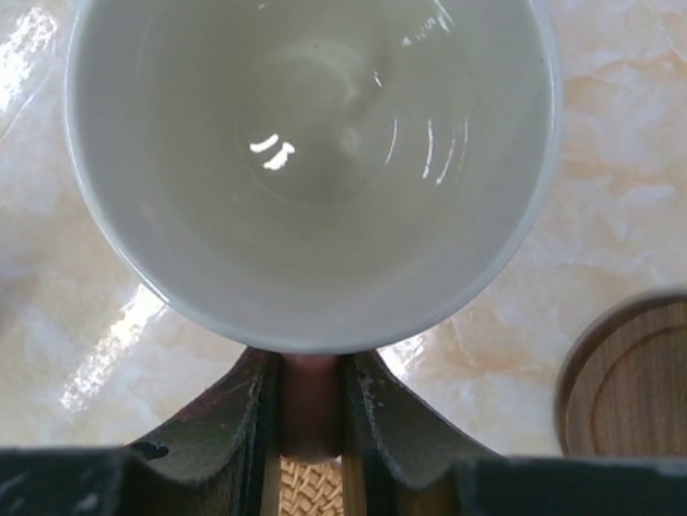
Is pixel (593,35) more in the foreground than pixel (379,253)?
A) No
B) Yes
A)
Which one is farther, camera-wise: pixel (268,289) or pixel (633,164)?
A) pixel (633,164)
B) pixel (268,289)
A)
What's the z-distance of pixel (417,464) from the camera?
A) 102 millimetres
B) 46 millimetres
C) 68 millimetres
C)
What's the depth of pixel (651,388) in this frame?
A) 222 millimetres
B) 147 millimetres
A)
How distant is pixel (593,35) from pixel (651,388)?
A) 130 millimetres
B) 73 millimetres
A)
Compute the depth of pixel (579,217) in camera coordinates.
A) 214 millimetres
B) 114 millimetres
A)
